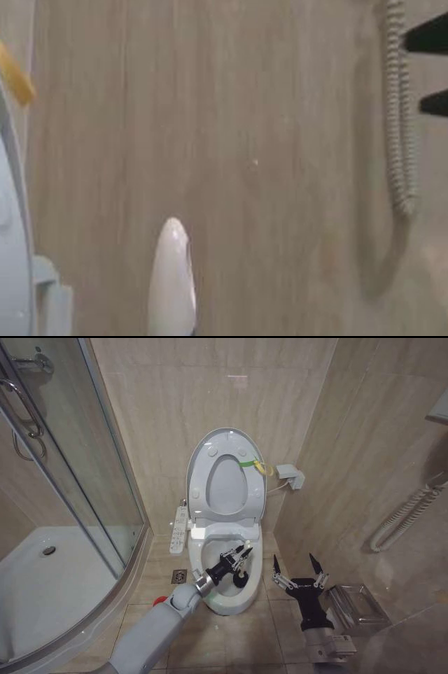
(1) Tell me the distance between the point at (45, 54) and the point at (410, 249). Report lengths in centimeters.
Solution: 75.4 centimetres
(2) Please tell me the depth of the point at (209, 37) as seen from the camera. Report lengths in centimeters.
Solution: 75.2 centimetres
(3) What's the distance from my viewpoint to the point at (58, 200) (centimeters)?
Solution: 82.8 centimetres
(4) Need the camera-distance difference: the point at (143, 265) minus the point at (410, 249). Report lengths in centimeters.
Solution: 16.1 centimetres
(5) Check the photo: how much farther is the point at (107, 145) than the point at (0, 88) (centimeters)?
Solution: 35.6 centimetres
